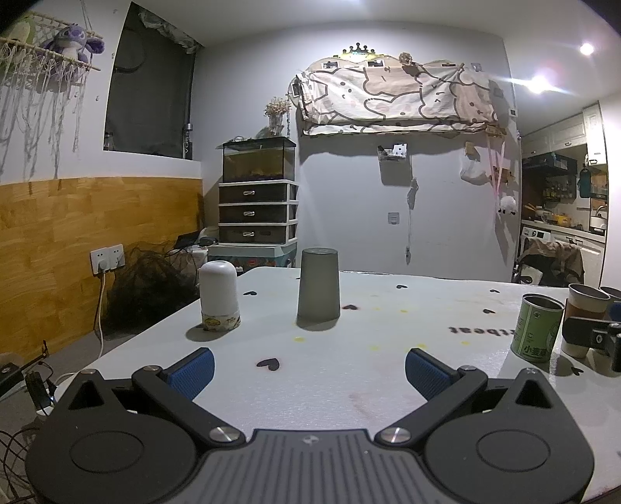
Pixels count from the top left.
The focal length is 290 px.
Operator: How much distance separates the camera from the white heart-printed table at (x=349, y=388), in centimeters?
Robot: Close to 29.3 centimeters.
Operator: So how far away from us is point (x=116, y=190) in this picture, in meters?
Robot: About 0.873 meters.
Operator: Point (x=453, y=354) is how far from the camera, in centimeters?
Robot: 34.9 centimeters or so.
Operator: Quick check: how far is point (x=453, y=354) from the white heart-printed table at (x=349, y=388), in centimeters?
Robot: Straight line: 16.2 centimeters.
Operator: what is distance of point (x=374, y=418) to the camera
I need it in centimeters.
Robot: Estimated at 24.5 centimeters.
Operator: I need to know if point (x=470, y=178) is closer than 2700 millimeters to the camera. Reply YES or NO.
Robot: YES
